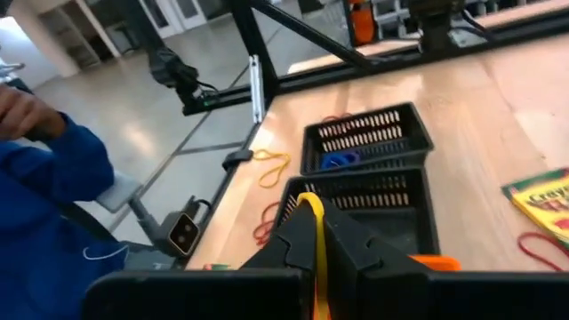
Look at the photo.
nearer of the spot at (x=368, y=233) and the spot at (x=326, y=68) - the spot at (x=368, y=233)
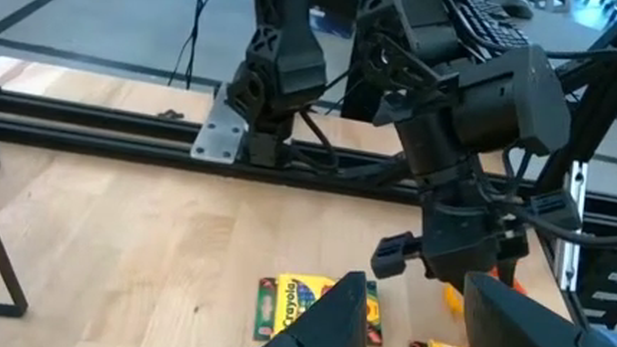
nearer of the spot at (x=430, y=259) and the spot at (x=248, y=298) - the spot at (x=430, y=259)
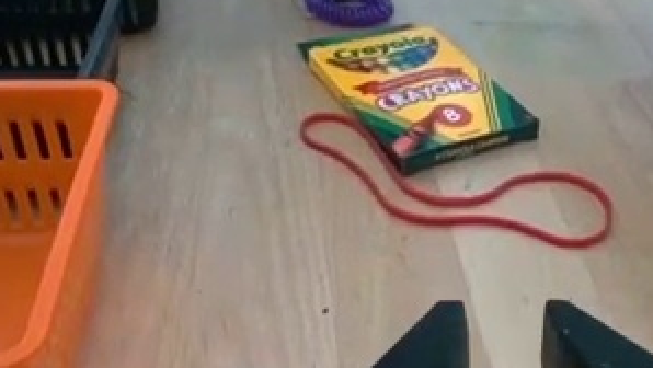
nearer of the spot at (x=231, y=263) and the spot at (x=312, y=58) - the spot at (x=231, y=263)
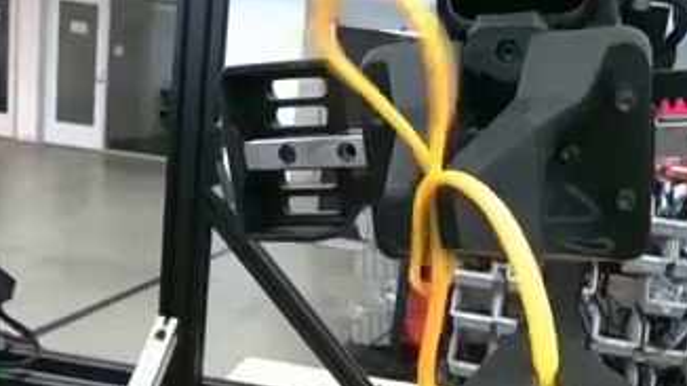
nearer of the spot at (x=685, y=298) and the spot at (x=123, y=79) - the spot at (x=685, y=298)
